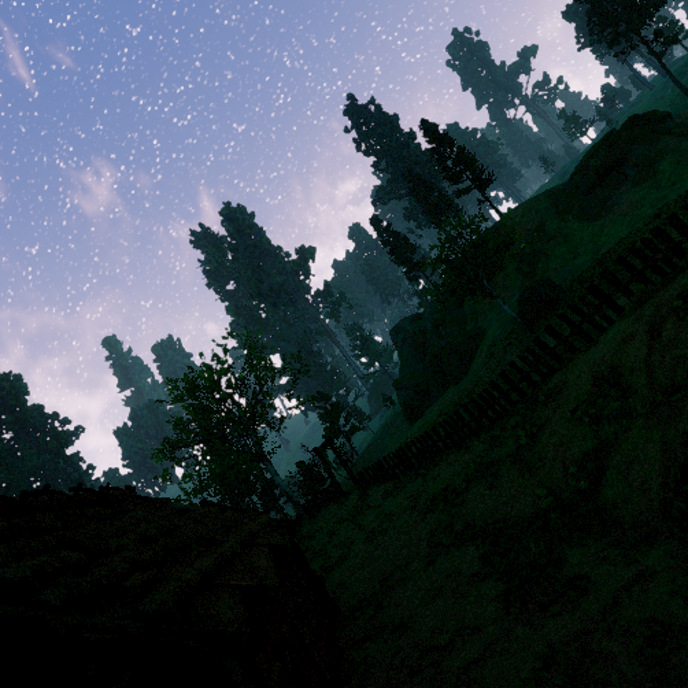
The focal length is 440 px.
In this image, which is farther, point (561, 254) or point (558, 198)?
point (558, 198)

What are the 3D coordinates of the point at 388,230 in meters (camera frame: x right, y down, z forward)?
(7.09, -17.59, 67.34)

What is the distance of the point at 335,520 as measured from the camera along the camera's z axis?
25.7 meters

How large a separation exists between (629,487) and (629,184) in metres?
40.1

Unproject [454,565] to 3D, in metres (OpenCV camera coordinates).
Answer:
(3.11, 6.15, 12.42)

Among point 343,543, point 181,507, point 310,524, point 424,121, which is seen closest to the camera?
point 181,507

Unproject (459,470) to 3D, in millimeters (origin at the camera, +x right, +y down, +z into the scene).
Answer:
(4372, 4721, 16520)

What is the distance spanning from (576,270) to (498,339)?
854cm

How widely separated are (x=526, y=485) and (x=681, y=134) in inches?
1613

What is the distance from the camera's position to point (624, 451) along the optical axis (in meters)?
9.34

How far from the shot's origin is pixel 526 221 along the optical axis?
46.1m

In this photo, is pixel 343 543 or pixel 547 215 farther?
pixel 547 215

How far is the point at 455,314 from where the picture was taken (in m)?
55.4

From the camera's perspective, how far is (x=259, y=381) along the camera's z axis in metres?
36.4

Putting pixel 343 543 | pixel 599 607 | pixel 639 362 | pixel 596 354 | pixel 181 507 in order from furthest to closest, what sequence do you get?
pixel 343 543
pixel 181 507
pixel 596 354
pixel 639 362
pixel 599 607

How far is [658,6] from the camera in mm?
53660

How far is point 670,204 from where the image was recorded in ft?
99.7

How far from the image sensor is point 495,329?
42.2 metres

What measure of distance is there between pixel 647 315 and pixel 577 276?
2814 cm

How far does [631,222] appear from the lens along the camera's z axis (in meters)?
34.5

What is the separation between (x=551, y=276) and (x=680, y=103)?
4879 centimetres

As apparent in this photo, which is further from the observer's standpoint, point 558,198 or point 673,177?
point 558,198

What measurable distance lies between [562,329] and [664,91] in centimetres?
7630
